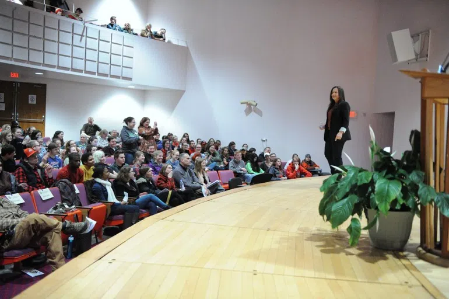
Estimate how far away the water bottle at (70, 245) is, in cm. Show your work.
Edge pixels: (71, 235), (69, 258)
Real size ≈ 22.0 cm
Apparent size = √((71 - 69)² + (258 - 235)²) = 23 px
Focal length ≈ 420 px
Depth = focal length × real size / apparent size = 420 × 22.0 / 23 = 401.7 cm
